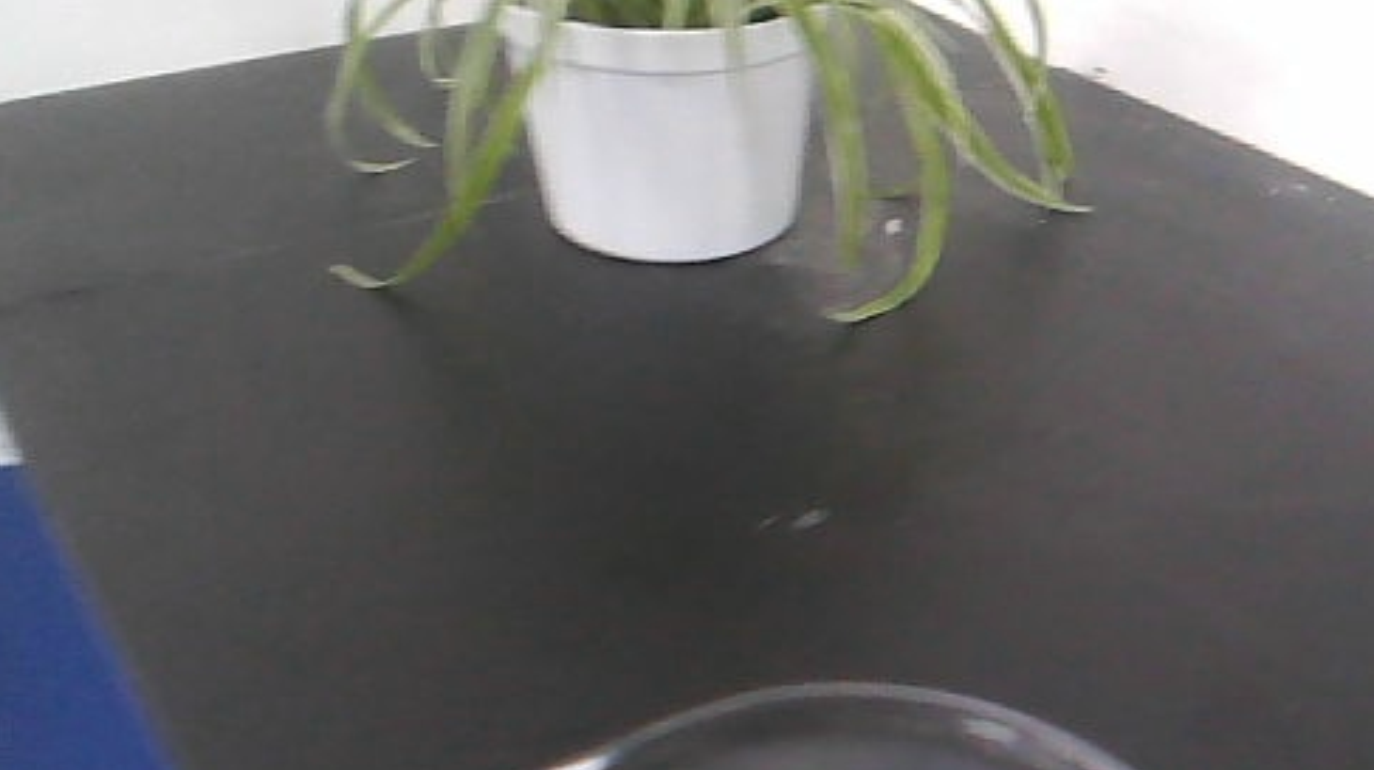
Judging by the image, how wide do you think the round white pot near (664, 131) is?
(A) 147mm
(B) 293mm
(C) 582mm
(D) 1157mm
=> (A) 147mm
